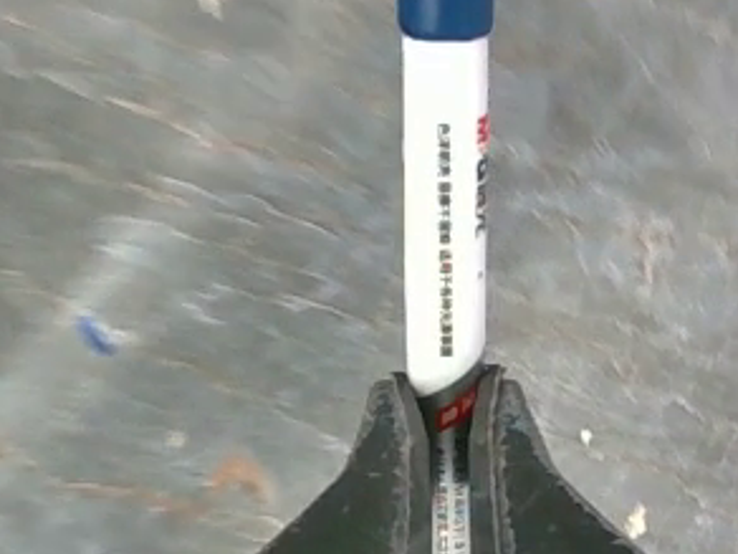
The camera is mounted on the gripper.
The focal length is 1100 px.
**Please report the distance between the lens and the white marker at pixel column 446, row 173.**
The depth is 13 centimetres.

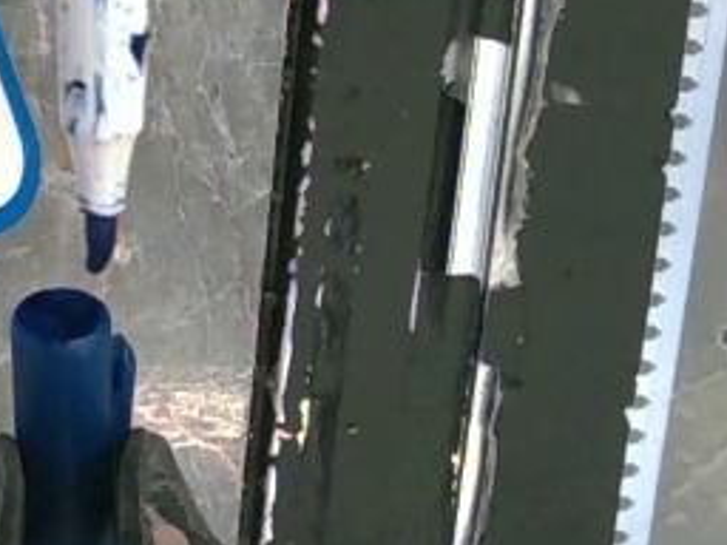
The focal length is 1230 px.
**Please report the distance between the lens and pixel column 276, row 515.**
The depth is 37 centimetres.

